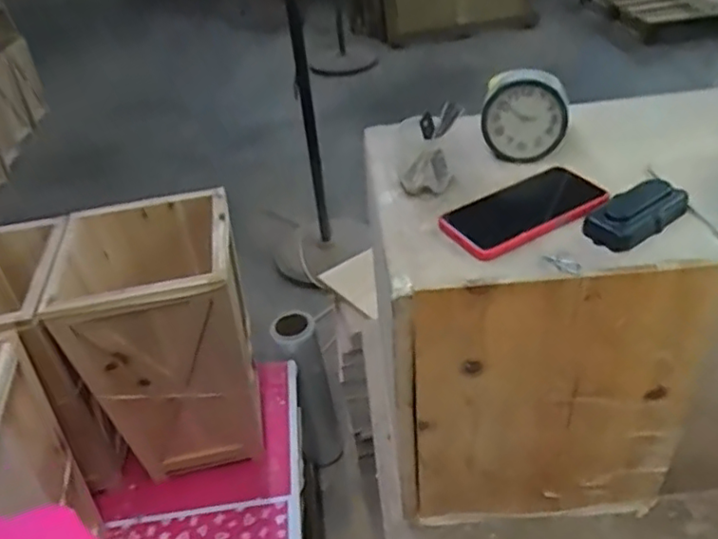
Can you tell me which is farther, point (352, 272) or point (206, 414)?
point (352, 272)

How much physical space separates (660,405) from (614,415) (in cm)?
4.8

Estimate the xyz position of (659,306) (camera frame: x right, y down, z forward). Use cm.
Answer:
(26.7, 3.2, 55.3)

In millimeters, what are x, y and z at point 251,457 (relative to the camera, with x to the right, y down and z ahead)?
(-195, 341, 1127)

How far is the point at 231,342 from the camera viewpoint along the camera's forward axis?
939 millimetres

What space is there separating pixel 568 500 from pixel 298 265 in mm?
1559

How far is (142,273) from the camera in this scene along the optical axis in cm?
104.2

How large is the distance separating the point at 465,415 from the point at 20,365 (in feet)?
1.91

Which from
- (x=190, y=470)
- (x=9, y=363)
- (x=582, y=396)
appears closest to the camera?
(x=582, y=396)

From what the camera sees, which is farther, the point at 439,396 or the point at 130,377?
the point at 130,377

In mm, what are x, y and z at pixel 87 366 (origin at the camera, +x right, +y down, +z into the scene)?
(-396, 142, 911)

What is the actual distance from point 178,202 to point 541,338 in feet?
2.19

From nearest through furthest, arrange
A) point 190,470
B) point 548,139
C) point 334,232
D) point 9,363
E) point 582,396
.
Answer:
1. point 582,396
2. point 548,139
3. point 9,363
4. point 190,470
5. point 334,232

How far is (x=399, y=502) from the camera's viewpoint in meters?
0.77

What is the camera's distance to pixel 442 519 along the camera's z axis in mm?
755

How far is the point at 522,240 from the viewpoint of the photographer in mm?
599

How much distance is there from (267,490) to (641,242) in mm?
820

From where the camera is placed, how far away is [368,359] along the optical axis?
1.03 meters

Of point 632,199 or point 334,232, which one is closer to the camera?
point 632,199

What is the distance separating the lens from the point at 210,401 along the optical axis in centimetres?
101.1

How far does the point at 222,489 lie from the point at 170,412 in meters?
0.24

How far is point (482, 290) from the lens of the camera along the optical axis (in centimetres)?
53.6

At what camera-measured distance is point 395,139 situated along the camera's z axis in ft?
2.26
